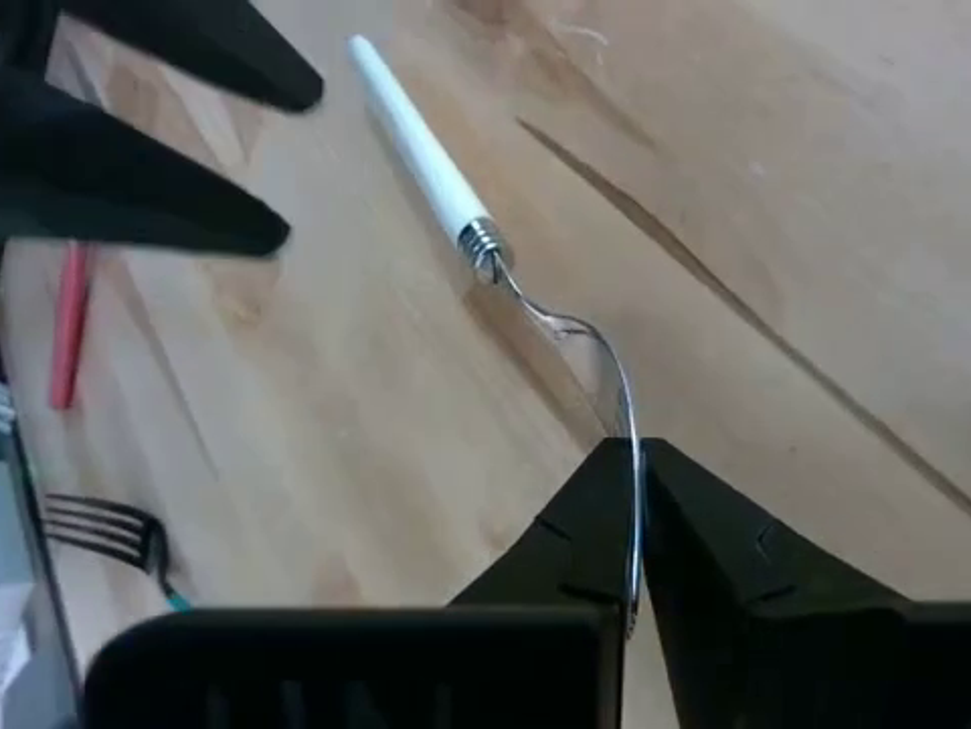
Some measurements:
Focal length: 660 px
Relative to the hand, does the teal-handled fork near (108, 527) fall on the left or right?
left
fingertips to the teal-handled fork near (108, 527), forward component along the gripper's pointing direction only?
16.4cm
